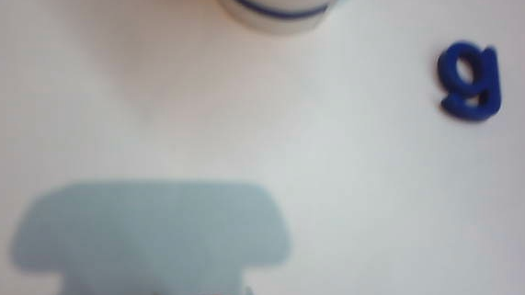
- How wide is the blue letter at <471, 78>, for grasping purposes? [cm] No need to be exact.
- It measures about 2 cm.
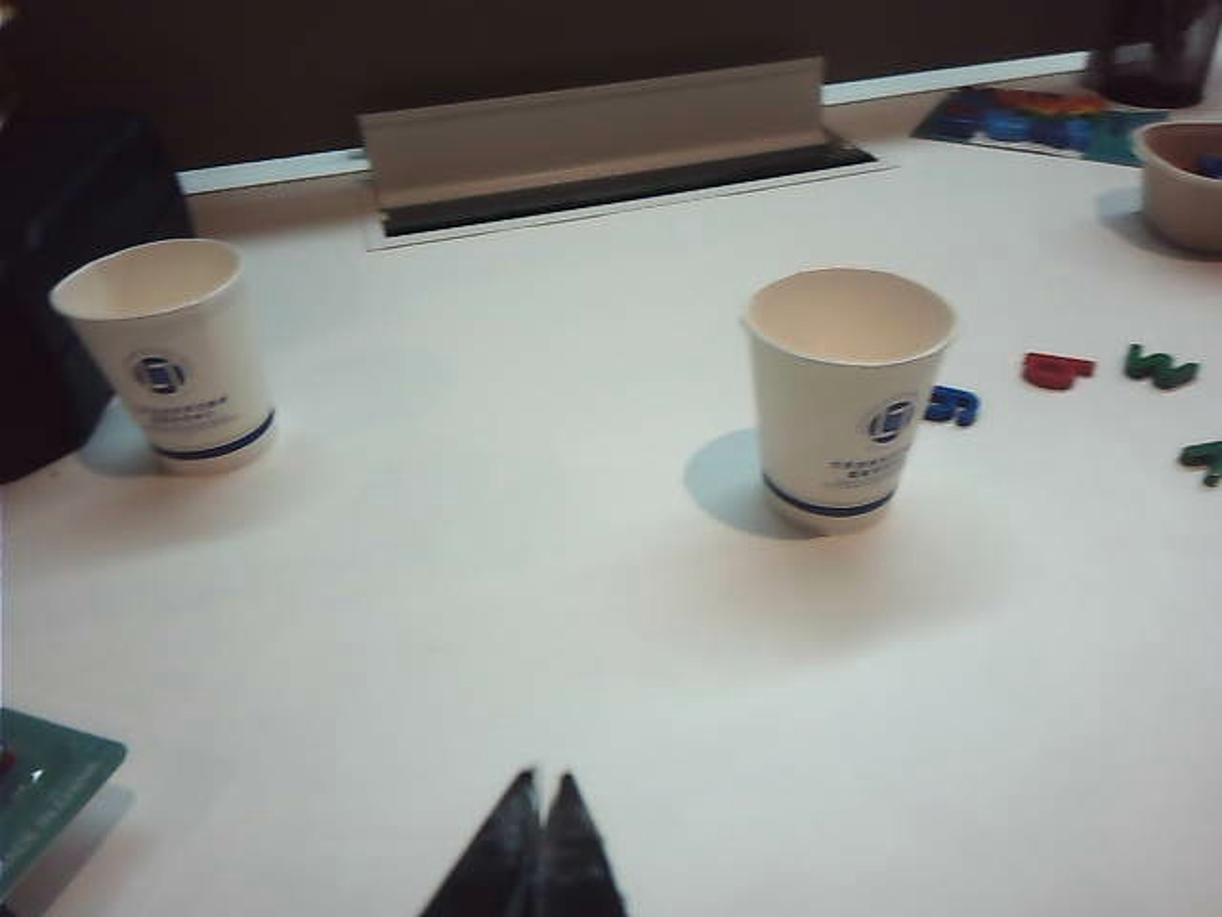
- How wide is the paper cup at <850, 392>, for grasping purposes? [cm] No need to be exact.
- It measures about 6 cm.
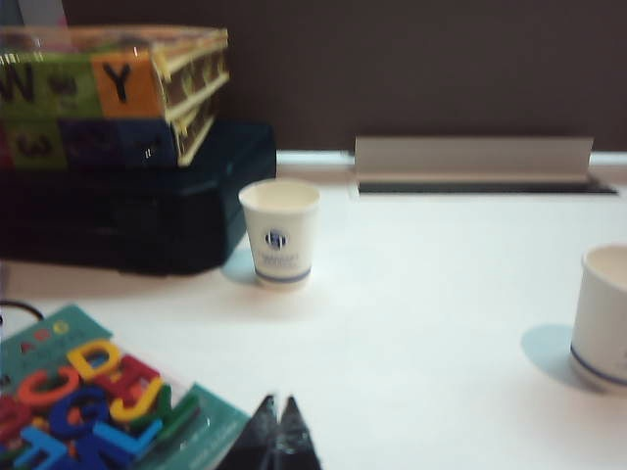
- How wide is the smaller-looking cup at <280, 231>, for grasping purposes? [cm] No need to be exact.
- It measures about 6 cm.
